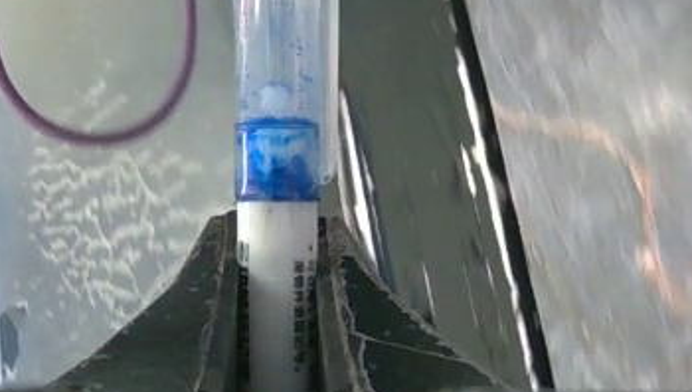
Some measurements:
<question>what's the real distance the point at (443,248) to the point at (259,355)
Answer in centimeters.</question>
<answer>22.3</answer>
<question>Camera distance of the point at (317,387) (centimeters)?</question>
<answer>11.4</answer>
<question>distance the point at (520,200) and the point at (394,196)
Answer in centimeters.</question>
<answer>6.0</answer>
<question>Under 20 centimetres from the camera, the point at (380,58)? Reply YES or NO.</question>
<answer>NO.</answer>
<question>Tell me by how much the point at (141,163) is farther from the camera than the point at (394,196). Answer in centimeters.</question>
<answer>13.9</answer>
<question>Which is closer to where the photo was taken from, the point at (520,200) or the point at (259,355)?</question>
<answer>point at (259,355)</answer>
